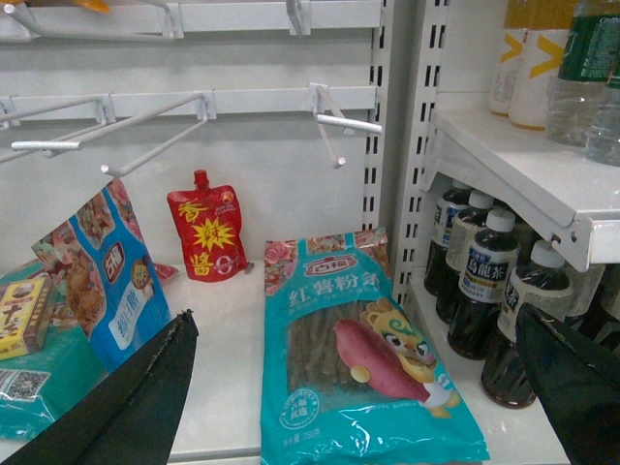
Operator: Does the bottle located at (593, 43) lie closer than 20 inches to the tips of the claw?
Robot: Yes
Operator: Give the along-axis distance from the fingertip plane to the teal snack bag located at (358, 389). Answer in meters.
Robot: 0.174
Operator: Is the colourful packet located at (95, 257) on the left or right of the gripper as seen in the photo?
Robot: left
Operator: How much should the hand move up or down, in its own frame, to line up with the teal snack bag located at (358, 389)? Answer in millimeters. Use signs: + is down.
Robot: +244
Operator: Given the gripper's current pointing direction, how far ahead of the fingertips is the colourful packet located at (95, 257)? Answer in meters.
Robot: 0.202
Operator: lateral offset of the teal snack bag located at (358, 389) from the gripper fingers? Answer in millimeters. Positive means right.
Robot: +32
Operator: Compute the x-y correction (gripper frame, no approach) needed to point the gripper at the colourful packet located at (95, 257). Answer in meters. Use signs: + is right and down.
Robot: -0.196, +0.109
